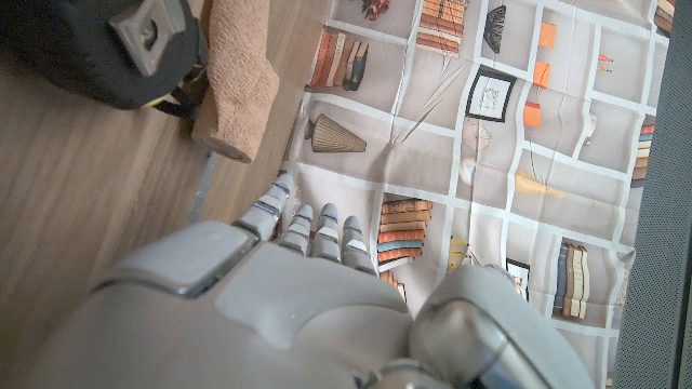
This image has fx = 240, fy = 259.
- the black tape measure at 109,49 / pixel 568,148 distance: 30.5 inches
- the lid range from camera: no lid visible
